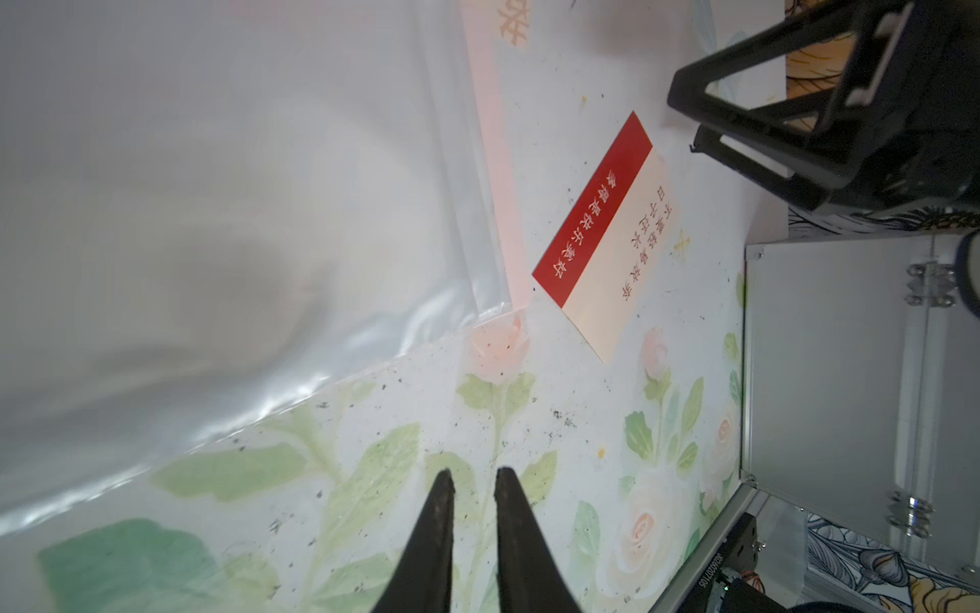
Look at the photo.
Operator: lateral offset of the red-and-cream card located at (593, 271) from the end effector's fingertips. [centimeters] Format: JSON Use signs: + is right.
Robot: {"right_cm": 7.7}
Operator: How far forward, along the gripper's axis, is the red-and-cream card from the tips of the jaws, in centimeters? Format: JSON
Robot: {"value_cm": 15.1}
